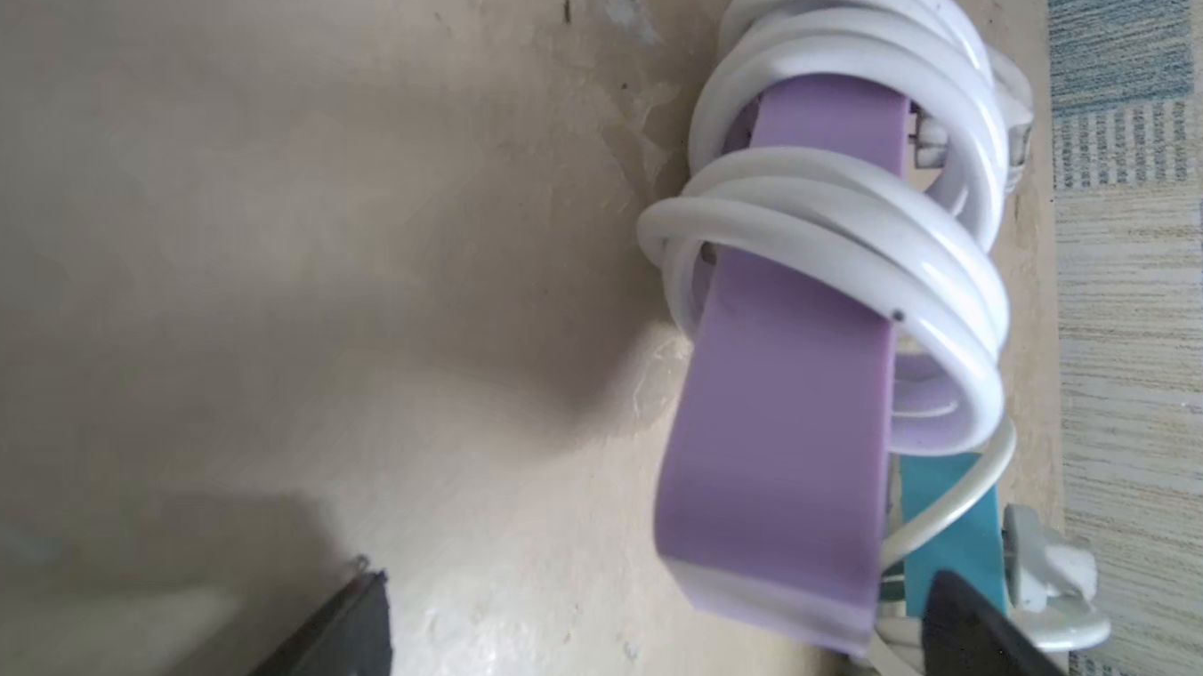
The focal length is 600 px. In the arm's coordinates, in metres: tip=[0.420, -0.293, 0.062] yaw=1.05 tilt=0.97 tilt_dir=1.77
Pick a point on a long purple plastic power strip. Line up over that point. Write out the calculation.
Long purple plastic power strip: at (816, 353)
Spot straight below the gripper: (520, 540)
Gap right in the picture ≈ 0.016 m
Gap up in the picture ≈ 0.037 m
Picture right, in the arm's axes = (cos(yaw), sin(yaw)) = (cos(1.05), sin(1.05)) = (0.498, 0.867)
Picture up, in the arm's axes = (-sin(yaw), cos(yaw)) = (-0.867, 0.498)
Move = gap right · picture right + gap up · picture up = 0.016 · (0.498, 0.867) + 0.037 · (-0.867, 0.498) = (-0.024, 0.032) m
Goal = tip + move = (0.420, -0.293) + (-0.024, 0.032) = (0.396, -0.261) m
Distance to move = √((-0.024)² + 0.032²) = 0.040 m
Lined up before moving (within 0.02 m)? 0.040 ≥ 0.02, so no
